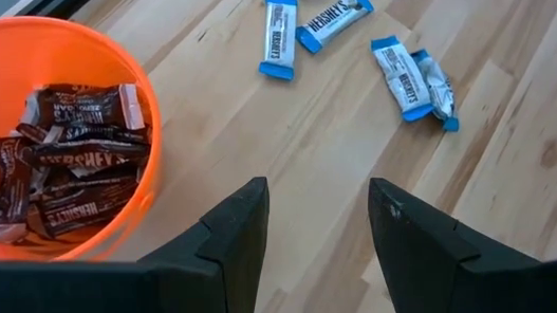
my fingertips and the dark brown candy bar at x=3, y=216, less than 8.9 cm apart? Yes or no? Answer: no
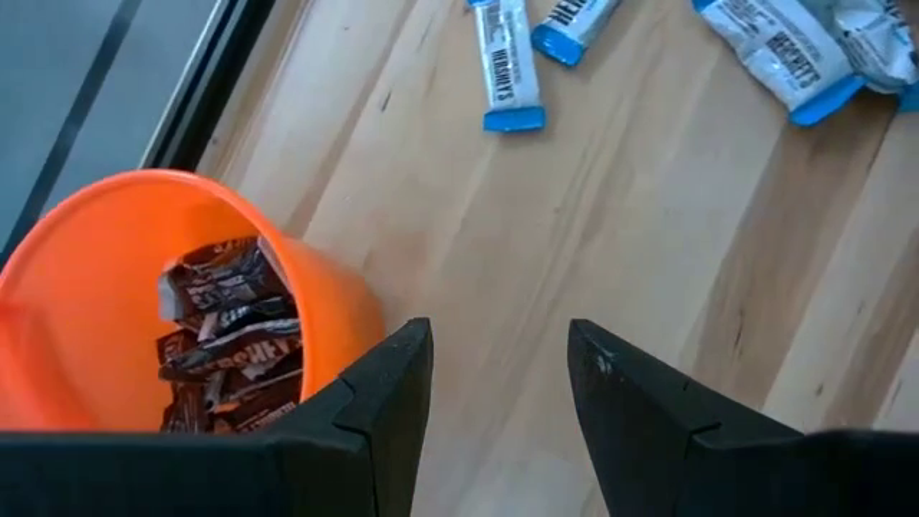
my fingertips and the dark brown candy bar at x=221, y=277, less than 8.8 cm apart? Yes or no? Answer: no
